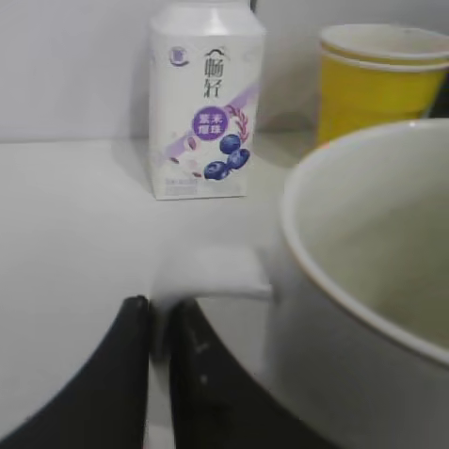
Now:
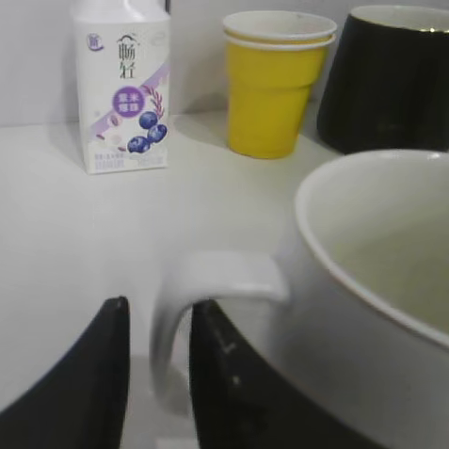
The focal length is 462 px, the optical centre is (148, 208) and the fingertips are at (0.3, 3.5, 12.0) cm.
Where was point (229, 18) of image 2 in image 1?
[328, 31]
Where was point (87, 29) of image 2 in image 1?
[171, 42]
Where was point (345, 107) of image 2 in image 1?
out of view
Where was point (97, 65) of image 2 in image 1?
[179, 82]
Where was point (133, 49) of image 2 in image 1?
[221, 65]
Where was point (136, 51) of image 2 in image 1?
[224, 67]
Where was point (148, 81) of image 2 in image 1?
[234, 101]
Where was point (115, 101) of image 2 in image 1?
[195, 122]
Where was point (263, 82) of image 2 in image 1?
[364, 106]
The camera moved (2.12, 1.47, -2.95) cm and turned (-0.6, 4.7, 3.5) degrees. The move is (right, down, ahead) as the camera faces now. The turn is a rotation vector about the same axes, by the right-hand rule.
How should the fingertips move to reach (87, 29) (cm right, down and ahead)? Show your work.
Match in image 1: (171, 42)
Lens distortion: small
Corrected for the turn = (171, 42) rotated by (0.6, -4.7, -3.5) degrees = (123, 37)
Disparity in x = 123 − 87 = 36 px
Pixels from centre = 123 − 148 = -25 px
Depth = (focal length × move right − pixels from centre × move ahead) / disparity = (462 × 2.12 − (-25) × (-2.95)) / 36 = (979.44 − 73.75) / 36 = 905.69 / 36 = 25.2 cm
Right of the camera = (x − centre x) × depth / focal length = (87 − 148) × 25.2 / 462 = -3.3 cm
Down from the camera = (y − centre y) × depth / focal length = (29 − 208) × 25.2 / 462 = -9.8 cm
Offset = (right, down, depth) − fingertips = (-3.3, -9.8, 25.2) − (0.3, 3.5, 12.0) = (-3.6, -13.3, 13.2) cm
Between the fingers? no
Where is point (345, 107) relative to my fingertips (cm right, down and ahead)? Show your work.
Match in image 1: out of view, so can't triangulate
Depth ≈ 31.9 cm
Right of the camera = (x − centre x) × depth / focal length = (345 − 148) × 31.9 / 462 = 13.6 cm
Down from the camera = (y − centre y) × depth / focal length = (107 − 208) × 31.9 / 462 = -7.0 cm
Offset = (right, down, depth) − fingertips = (13.6, -7.0, 31.9) − (0.3, 3.5, 12.0) = (13.3, -10.5, 19.9) cm
Between the fingers? no
